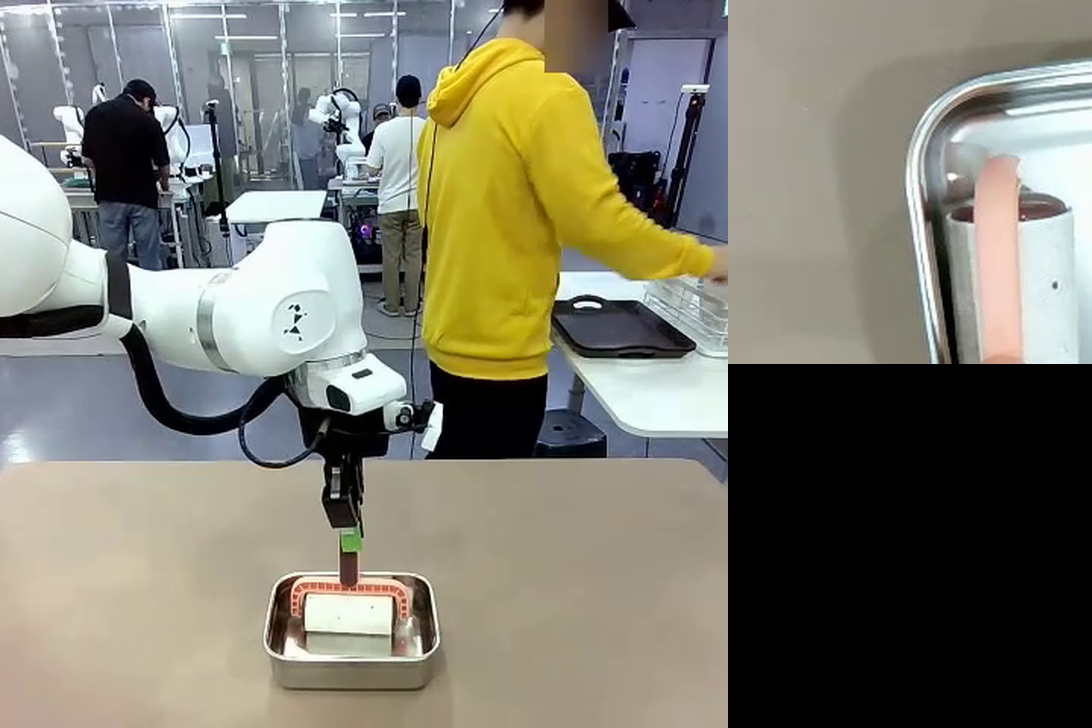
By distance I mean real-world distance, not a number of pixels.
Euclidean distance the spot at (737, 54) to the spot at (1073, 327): 15.9 cm
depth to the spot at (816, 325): 25.5 cm
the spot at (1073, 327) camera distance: 20.9 cm
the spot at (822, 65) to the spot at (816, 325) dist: 10.1 cm
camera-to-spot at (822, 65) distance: 24.5 cm
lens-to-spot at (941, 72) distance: 24.4 cm
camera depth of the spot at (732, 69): 24.5 cm
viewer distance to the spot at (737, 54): 24.5 cm
